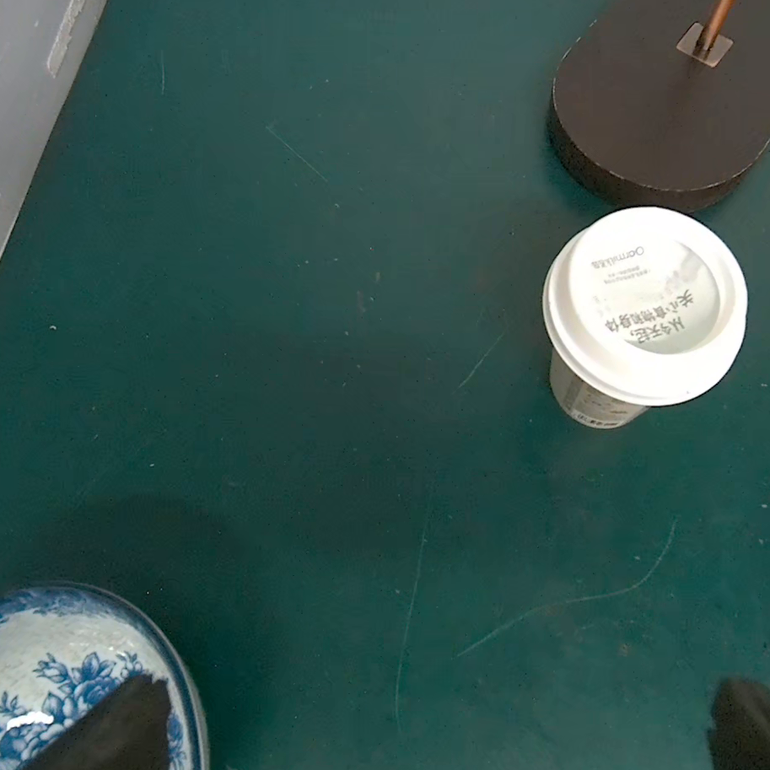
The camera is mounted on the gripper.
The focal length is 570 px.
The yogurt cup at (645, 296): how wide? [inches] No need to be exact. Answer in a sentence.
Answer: A grasp on the yogurt cup at (645, 296) requires a jaw opening of about 3in.
